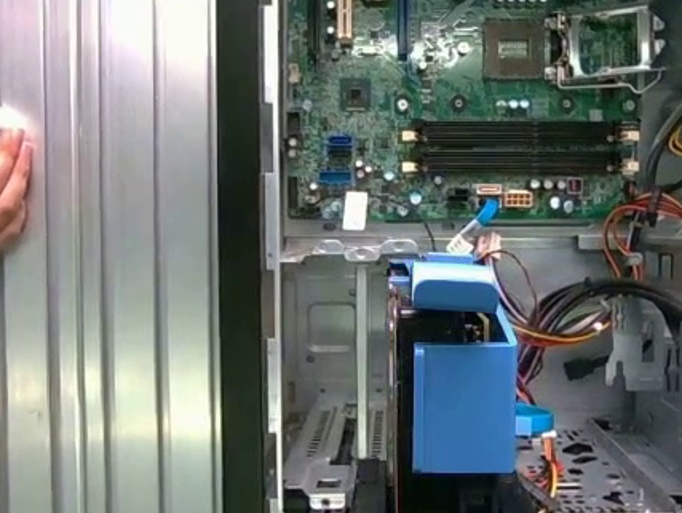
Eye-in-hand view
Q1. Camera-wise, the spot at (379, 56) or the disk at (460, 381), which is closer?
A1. The disk at (460, 381).

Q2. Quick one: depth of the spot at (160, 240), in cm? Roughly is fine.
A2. ~47 centimetres.

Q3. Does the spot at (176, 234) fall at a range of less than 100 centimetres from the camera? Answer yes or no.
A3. Yes.

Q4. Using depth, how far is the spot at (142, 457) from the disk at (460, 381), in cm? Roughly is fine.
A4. ~41 centimetres.

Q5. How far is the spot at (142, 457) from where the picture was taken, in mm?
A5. ~478 millimetres.

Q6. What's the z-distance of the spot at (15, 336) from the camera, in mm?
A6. ~480 millimetres.

